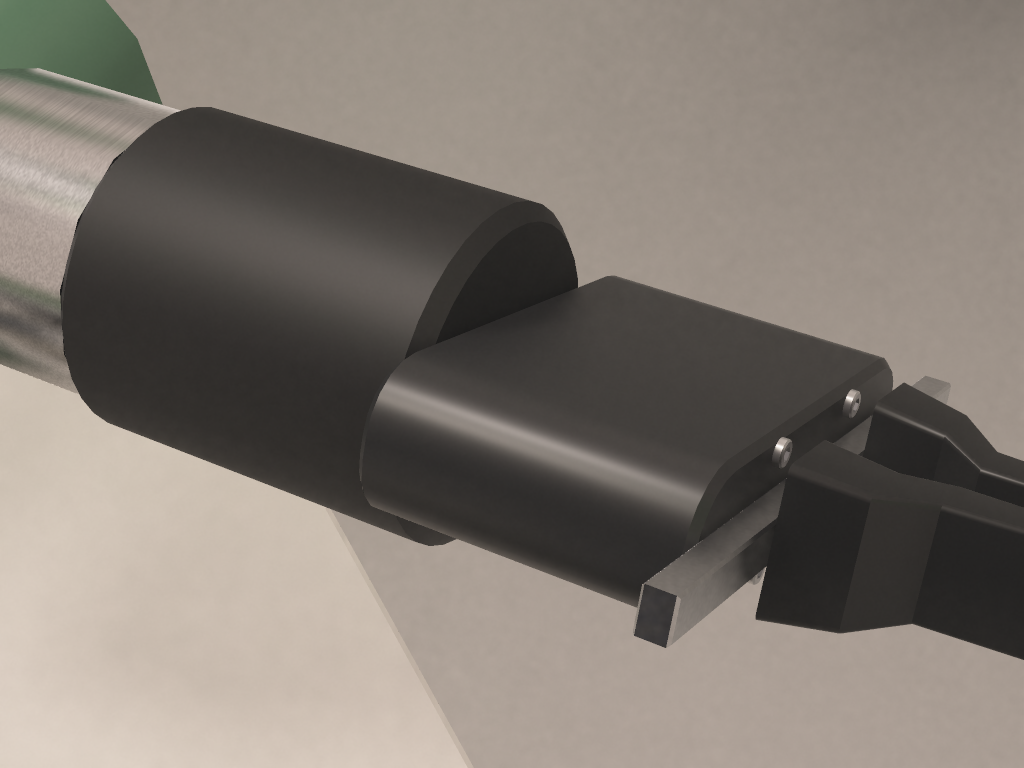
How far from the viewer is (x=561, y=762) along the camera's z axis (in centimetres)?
131.4

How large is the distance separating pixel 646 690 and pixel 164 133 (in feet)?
3.431

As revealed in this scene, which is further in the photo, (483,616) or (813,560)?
(483,616)

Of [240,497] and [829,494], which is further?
[240,497]

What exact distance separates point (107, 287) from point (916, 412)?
14.4 cm

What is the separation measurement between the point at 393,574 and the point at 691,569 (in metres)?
1.171

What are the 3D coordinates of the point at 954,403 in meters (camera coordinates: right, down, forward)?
(0.358, 0.016, 1.565)

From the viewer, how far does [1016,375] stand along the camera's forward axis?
1.588 metres

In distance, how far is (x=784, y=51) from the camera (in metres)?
1.927

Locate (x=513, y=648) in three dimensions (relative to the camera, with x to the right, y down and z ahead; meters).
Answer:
(0.001, 0.189, 1.385)

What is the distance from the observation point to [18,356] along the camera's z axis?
37.4 cm

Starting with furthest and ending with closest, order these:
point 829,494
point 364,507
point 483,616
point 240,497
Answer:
point 483,616 → point 240,497 → point 364,507 → point 829,494

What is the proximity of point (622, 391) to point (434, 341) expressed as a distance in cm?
3.3

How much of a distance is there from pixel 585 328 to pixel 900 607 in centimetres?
7.6

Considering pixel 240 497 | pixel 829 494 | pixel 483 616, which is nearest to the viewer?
pixel 829 494

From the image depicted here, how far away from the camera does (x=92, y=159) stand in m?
0.359

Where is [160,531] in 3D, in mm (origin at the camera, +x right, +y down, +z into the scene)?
(-101, 42, 555)

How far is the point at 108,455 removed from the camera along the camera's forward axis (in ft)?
1.891

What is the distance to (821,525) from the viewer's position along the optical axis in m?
0.295

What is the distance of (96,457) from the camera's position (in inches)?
22.67

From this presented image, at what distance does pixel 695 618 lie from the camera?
275 mm

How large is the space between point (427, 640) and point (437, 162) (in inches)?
22.20
